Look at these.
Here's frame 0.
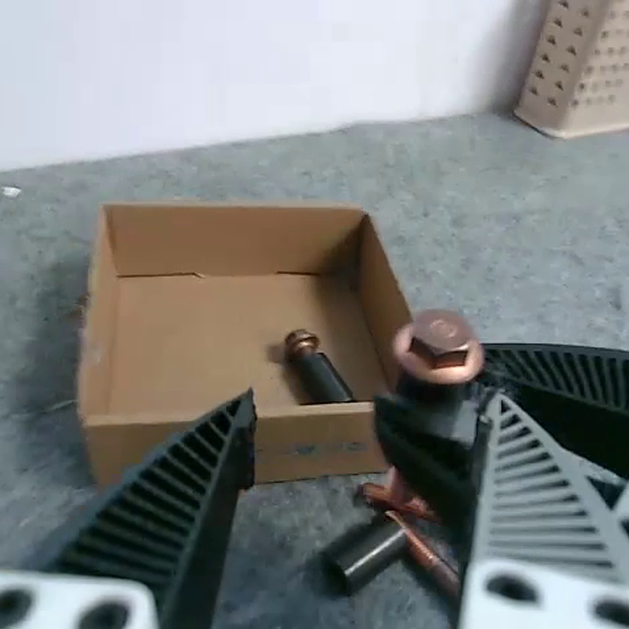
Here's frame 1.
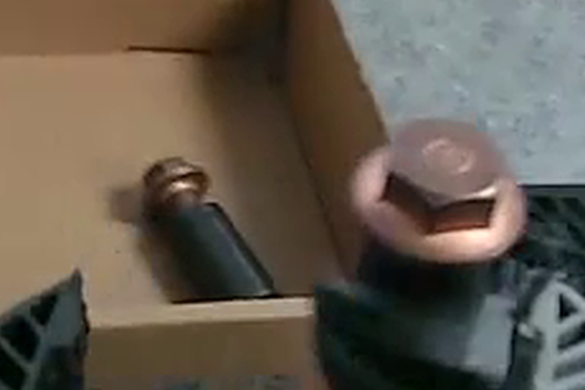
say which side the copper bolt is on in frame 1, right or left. right
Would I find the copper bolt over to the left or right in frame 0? right
